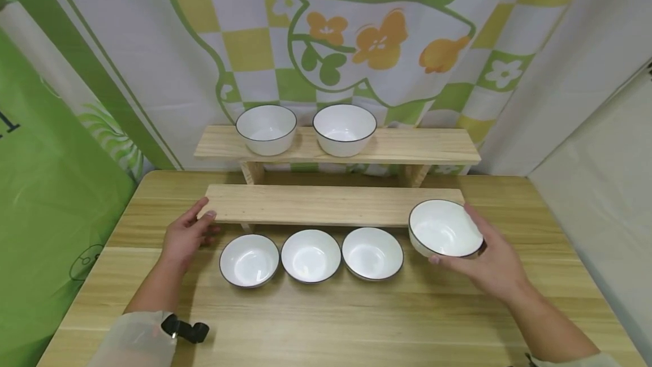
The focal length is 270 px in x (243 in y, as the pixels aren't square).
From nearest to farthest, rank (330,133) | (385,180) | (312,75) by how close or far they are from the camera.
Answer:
(312,75), (330,133), (385,180)

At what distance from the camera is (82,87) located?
1.742ft

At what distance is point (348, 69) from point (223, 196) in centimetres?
37.5

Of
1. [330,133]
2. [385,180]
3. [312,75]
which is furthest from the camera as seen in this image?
[385,180]

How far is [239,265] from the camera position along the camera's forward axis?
0.516 metres

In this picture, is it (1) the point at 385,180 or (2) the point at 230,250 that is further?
(1) the point at 385,180

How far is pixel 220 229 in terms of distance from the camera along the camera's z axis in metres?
0.585

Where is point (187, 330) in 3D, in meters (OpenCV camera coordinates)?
(-0.221, 0.258, 0.422)

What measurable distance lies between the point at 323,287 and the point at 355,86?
430 millimetres

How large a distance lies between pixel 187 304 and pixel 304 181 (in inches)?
16.16

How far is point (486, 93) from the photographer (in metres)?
0.514

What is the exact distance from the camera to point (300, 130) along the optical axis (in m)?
0.564

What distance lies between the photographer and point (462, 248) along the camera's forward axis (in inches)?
19.51

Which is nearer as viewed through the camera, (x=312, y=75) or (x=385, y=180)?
(x=312, y=75)

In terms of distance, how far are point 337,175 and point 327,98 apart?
269 millimetres

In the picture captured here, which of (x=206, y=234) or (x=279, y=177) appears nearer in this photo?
(x=206, y=234)

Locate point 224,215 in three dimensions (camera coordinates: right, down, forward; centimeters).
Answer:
(-20.9, 7.2, 55.1)

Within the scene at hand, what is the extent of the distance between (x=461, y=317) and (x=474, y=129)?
16.20 inches

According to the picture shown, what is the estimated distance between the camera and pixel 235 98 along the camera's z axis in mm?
515

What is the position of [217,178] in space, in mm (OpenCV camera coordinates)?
(-296, -14, 725)

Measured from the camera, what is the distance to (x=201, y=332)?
0.432m

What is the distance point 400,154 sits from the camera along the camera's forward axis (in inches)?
20.90

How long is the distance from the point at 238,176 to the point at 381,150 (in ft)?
1.291
